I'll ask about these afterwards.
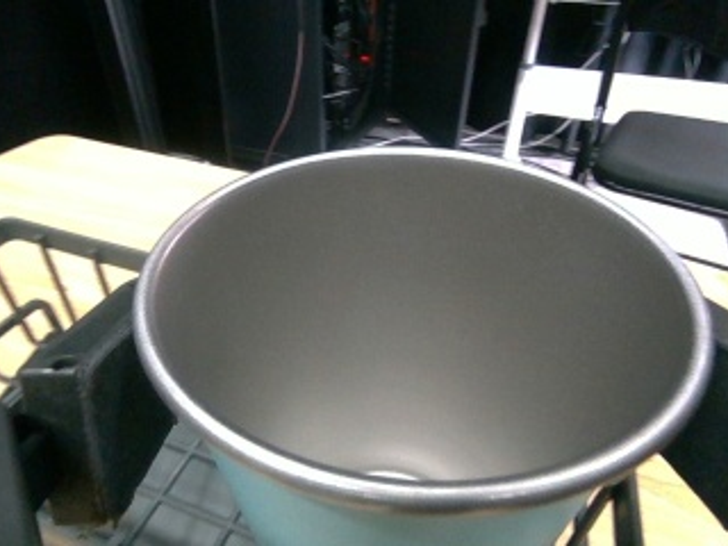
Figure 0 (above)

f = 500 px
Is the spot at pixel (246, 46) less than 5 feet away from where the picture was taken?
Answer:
yes
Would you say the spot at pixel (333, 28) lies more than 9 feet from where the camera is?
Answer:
no
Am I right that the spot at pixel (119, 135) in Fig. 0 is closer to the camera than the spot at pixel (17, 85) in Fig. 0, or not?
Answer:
no
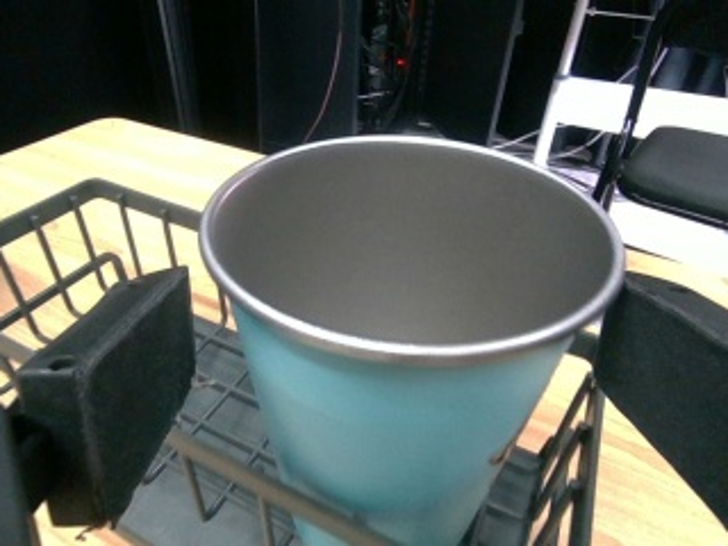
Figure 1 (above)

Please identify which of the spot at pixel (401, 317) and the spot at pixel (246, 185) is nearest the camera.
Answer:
spot at pixel (246, 185)
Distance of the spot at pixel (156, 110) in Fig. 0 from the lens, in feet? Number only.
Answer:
4.4
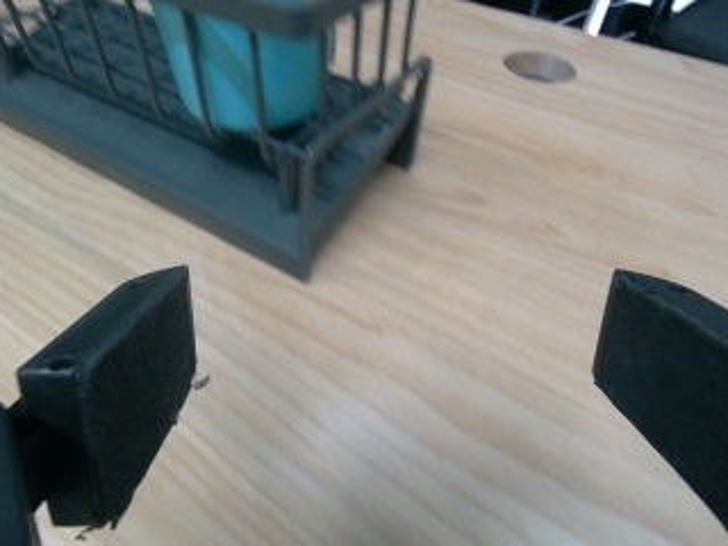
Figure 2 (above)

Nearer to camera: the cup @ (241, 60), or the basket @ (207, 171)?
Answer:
cup
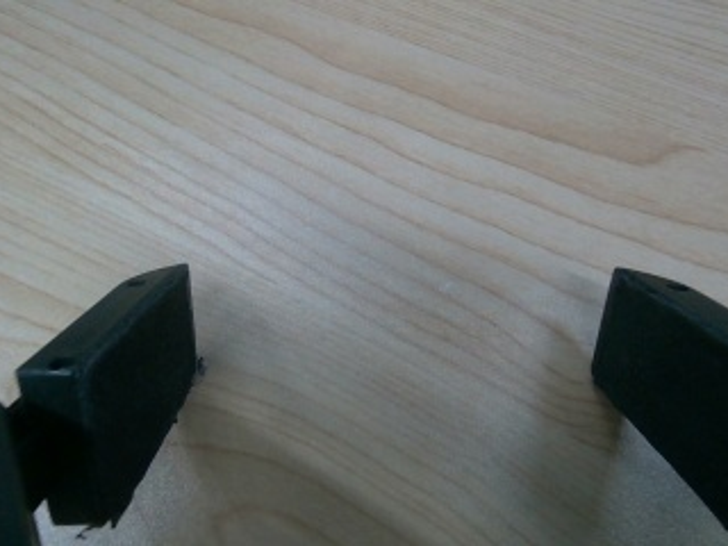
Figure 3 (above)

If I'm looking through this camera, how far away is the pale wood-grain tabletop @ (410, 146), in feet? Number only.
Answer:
0.4
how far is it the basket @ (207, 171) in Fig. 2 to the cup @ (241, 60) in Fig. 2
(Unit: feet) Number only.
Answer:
0.2
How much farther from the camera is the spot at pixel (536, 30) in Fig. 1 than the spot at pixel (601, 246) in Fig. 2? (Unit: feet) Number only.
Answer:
5.1
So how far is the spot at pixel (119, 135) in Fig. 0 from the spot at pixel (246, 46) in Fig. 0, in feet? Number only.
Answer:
1.5
